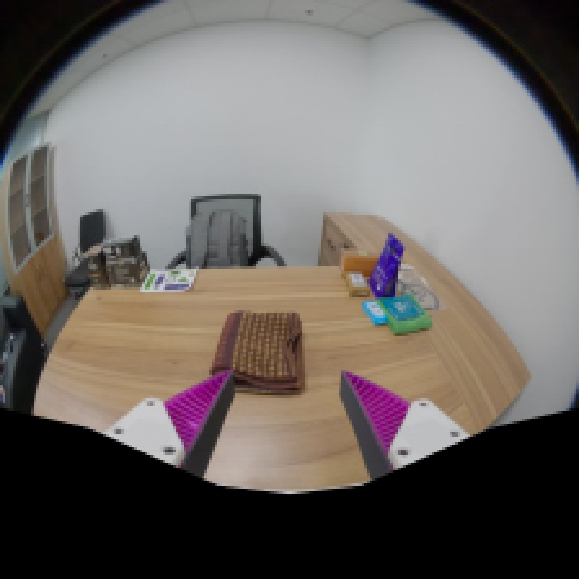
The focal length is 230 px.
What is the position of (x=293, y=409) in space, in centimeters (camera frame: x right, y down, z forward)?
(0.6, 22.2, 37.4)

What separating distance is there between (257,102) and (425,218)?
141.2cm

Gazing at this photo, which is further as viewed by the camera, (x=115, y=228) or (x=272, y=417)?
(x=115, y=228)

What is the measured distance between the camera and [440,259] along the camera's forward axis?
100.9 cm

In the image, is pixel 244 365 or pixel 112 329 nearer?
pixel 244 365

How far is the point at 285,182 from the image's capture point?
1624 millimetres

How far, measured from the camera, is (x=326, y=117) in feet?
4.457

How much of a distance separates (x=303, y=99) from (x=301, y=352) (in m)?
1.750

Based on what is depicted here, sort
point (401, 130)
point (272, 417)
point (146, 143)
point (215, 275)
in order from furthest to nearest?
point (146, 143) → point (401, 130) → point (215, 275) → point (272, 417)

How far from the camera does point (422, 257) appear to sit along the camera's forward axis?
100.1 cm

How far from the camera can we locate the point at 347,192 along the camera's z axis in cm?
174.0

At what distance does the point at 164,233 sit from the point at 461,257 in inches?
81.38

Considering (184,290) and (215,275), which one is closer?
(184,290)

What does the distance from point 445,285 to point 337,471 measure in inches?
32.97

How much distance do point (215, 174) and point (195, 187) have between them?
190 mm

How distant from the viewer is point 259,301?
63.7 cm

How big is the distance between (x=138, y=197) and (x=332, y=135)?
1.634m

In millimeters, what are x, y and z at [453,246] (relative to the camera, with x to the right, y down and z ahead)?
(827, -211, 906)

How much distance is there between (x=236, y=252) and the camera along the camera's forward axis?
1136 mm

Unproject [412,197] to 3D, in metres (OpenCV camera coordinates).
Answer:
(0.765, -0.569, 1.182)

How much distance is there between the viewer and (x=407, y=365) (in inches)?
18.27

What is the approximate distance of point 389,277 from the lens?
633 mm

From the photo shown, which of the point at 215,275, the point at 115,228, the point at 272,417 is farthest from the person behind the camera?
the point at 115,228
